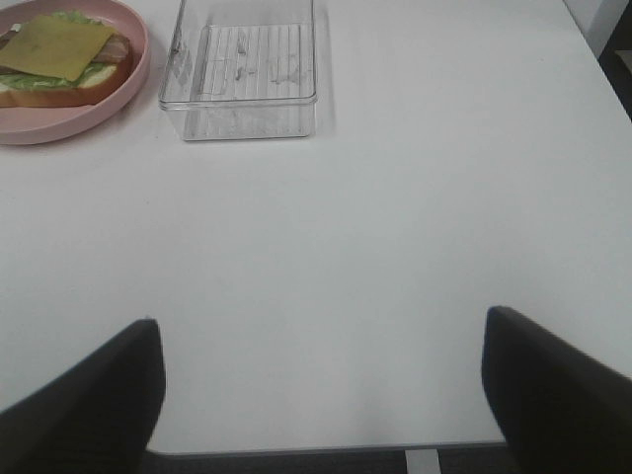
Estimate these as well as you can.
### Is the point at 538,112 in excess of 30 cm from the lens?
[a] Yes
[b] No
[a]

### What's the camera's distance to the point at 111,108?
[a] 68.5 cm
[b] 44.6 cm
[b]

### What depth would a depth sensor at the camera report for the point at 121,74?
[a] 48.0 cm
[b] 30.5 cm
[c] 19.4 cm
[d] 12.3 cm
[a]

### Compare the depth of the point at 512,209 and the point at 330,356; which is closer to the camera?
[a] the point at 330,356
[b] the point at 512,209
[a]

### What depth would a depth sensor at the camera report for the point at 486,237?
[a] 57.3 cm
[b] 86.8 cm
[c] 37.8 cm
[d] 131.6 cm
[c]

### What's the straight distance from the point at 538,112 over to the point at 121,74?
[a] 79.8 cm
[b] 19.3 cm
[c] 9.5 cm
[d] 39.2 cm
[d]

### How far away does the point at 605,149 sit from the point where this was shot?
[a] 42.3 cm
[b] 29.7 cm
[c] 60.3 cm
[a]

